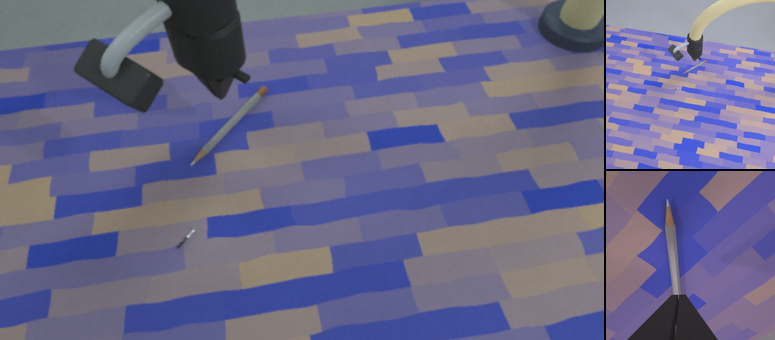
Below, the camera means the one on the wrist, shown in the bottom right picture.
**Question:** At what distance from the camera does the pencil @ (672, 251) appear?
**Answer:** Approx. 0.143 metres.

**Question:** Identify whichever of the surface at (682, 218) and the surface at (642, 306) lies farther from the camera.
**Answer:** The surface at (642, 306).

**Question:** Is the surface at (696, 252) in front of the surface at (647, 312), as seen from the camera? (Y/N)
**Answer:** Y.

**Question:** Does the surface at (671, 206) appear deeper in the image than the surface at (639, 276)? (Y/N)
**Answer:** N.

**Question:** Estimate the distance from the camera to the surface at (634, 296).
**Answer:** Approx. 0.180 metres.

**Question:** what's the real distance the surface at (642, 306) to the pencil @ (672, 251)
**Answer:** Approx. 0.094 metres.

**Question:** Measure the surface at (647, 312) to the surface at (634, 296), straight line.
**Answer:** Approx. 0.030 metres.

